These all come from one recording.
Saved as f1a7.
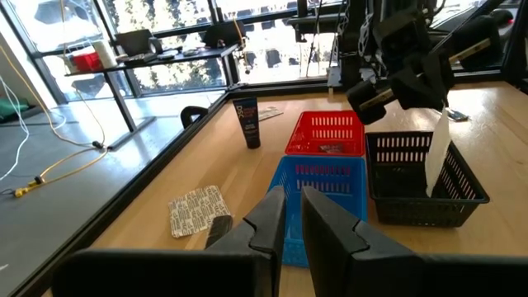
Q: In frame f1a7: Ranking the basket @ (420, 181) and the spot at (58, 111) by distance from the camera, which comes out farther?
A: The spot at (58, 111).
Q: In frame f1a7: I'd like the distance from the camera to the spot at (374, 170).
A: ~0.41 m.
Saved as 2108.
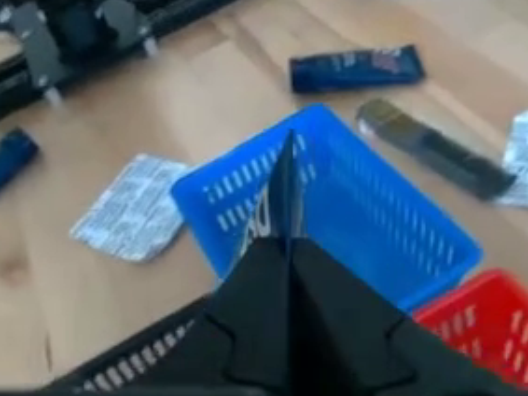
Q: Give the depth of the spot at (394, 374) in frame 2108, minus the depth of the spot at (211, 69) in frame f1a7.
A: -3.35 m.
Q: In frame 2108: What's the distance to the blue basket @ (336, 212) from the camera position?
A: ~0.40 m.
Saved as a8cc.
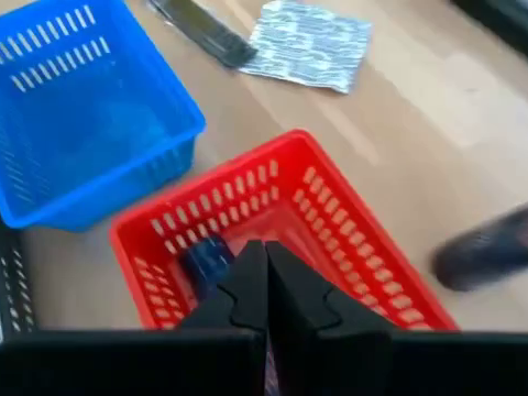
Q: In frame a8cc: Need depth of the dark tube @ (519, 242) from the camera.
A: ~0.15 m.
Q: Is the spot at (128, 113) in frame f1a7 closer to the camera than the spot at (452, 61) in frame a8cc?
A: No.
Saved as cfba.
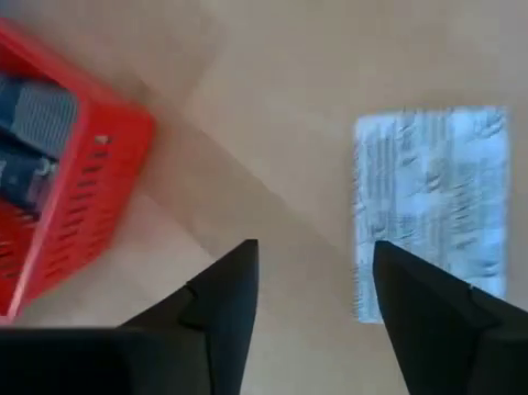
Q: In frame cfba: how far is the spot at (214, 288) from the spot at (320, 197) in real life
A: ~0.09 m.
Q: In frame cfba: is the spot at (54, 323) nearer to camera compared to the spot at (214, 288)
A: No.
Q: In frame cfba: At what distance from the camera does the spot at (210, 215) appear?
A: ~0.18 m.
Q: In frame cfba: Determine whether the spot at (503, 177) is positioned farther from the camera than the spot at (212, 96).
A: No.
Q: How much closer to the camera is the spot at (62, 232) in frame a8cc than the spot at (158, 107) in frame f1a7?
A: 3.32 m.
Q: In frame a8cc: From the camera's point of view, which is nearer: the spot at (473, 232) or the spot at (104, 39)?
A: The spot at (473, 232).
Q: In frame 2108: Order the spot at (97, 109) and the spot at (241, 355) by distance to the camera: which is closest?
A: The spot at (241, 355).
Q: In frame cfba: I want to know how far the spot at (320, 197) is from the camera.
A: ~0.16 m.
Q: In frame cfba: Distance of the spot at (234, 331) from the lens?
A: ~0.08 m.
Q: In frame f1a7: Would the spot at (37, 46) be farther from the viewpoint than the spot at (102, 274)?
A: Yes.
